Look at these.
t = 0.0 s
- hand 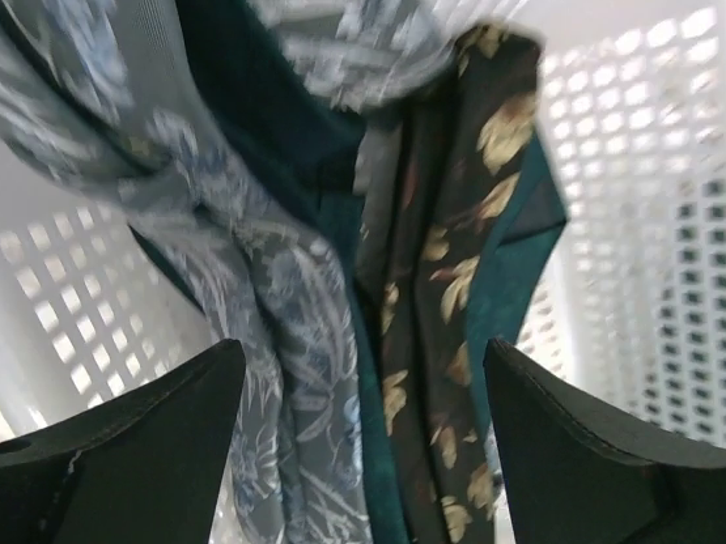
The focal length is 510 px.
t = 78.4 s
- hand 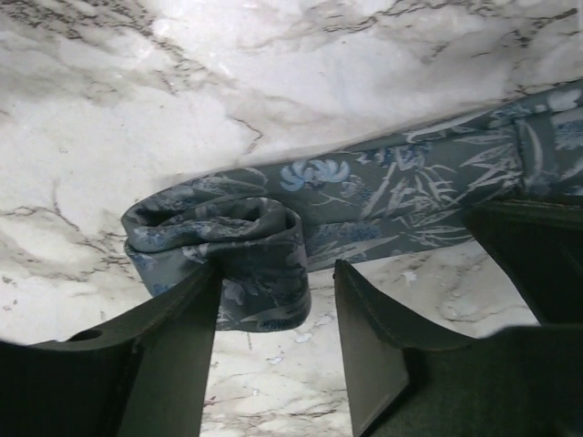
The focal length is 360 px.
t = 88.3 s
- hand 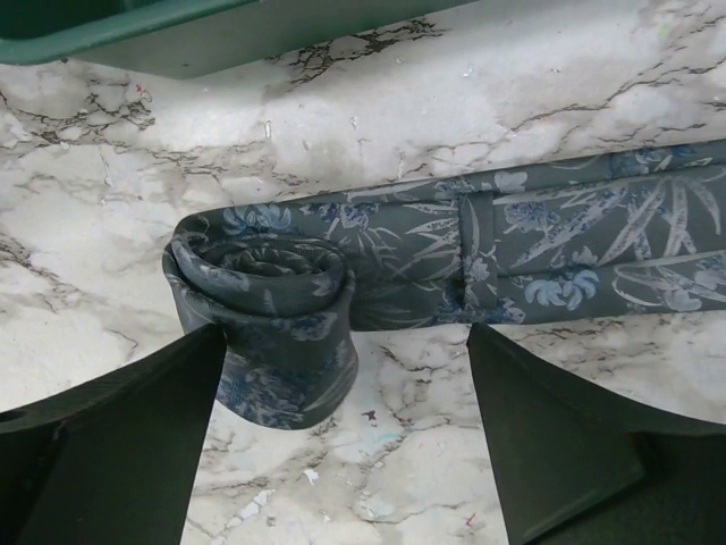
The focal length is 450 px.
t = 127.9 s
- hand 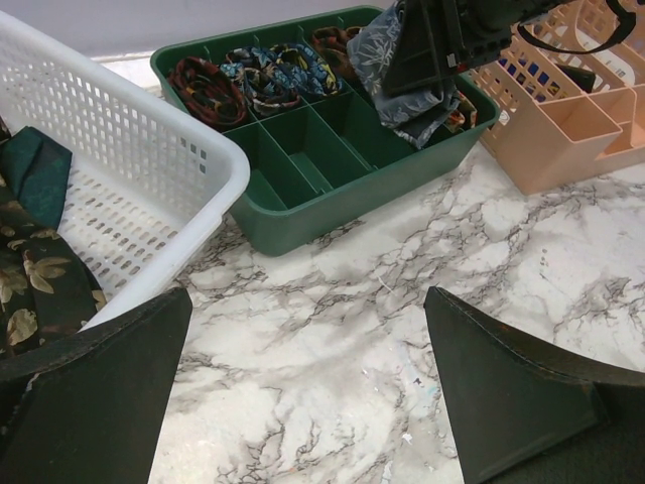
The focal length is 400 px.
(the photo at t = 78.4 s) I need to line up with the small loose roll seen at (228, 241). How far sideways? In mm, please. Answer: 19 mm to the left
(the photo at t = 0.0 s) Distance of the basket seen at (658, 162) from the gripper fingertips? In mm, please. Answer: 163 mm
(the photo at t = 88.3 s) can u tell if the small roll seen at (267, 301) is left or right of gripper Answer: left
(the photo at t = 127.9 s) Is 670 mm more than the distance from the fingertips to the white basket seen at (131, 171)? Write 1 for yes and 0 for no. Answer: 1
